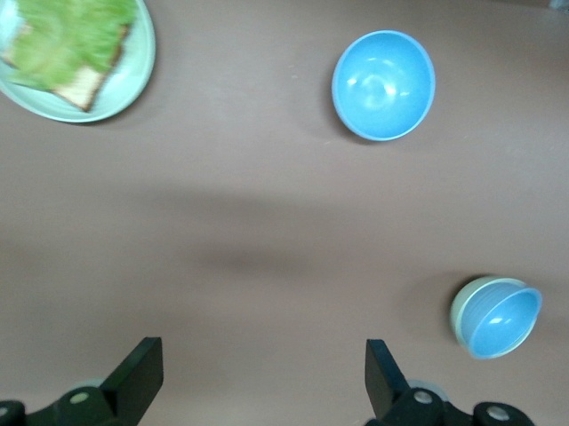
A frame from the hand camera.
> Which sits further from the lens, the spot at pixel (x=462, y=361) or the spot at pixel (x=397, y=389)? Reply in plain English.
The spot at pixel (x=462, y=361).
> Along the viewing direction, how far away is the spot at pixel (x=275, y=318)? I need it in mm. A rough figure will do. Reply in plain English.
543 mm.
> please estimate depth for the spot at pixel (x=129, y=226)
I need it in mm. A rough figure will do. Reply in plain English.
483 mm or so.
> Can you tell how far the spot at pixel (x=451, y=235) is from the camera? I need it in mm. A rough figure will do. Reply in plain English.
It's 552 mm away.
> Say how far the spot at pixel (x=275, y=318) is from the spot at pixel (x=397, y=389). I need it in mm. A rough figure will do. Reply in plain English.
~446 mm
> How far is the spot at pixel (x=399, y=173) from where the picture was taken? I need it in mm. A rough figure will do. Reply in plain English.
519 mm.
